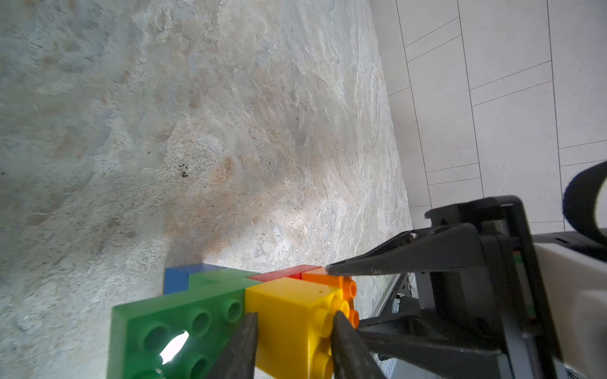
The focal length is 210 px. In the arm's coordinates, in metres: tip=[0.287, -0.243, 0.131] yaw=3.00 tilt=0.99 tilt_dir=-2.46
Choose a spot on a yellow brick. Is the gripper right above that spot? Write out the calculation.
Yellow brick: pixel (288, 305)
Where the gripper would land: (294, 319)
Gap right in the image: about -0.015 m
Gap up in the image: about 0.010 m
Image right, in the arm's axes = (cos(yaw), sin(yaw)) = (cos(3.00), sin(3.00)) = (-0.990, 0.141)
Image up, in the arm's axes = (-sin(yaw), cos(yaw)) = (-0.141, -0.990)
Move = gap right * image right + gap up * image up = -0.015 * (-0.990, 0.141) + 0.010 * (-0.141, -0.990) = (0.013, -0.012) m
Goal = tip + move = (0.287, -0.243) + (0.013, -0.012) = (0.300, -0.255) m
Length of the move = sqrt(0.013^2 + (-0.012)^2) = 0.018 m
Lined up (within 0.02 m)? 0.018 < 0.02, so yes
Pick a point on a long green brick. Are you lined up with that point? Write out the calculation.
Long green brick: pixel (174, 325)
Where the gripper would land: (294, 319)
Gap right in the image: about -0.045 m
Gap up in the image: about 0.005 m (measured parallel to the ground, though from here the point appears below the landing spot)
Image right, in the arm's axes = (cos(yaw), sin(yaw)) = (cos(3.00), sin(3.00)) = (-0.990, 0.141)
Image up, in the arm's axes = (-sin(yaw), cos(yaw)) = (-0.141, -0.990)
Move = gap right * image right + gap up * image up = -0.045 * (-0.990, 0.141) + 0.005 * (-0.141, -0.990) = (0.044, -0.011) m
Goal = tip + move = (0.287, -0.243) + (0.044, -0.011) = (0.331, -0.254) m
Length of the move = sqrt(0.044^2 + (-0.011)^2) = 0.045 m
Lined up (within 0.02 m)? 0.045 >= 0.02, so no
